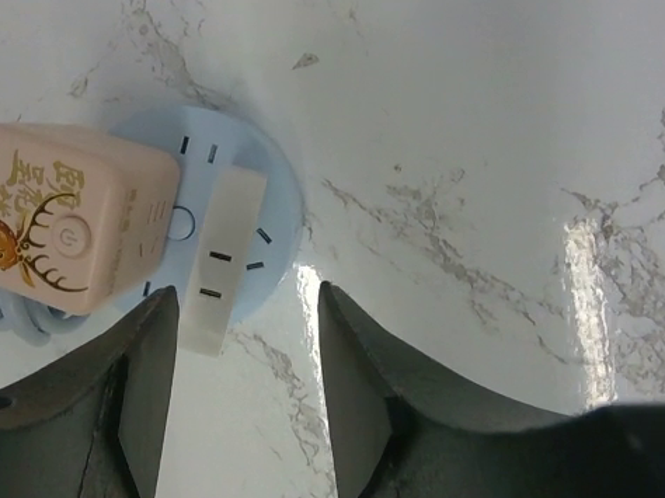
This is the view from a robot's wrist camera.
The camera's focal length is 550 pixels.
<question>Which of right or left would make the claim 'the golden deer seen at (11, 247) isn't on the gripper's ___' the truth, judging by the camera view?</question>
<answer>right</answer>
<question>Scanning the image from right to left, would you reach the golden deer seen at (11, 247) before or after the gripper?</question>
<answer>after</answer>
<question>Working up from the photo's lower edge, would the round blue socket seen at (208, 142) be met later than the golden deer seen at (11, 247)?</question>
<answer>yes</answer>
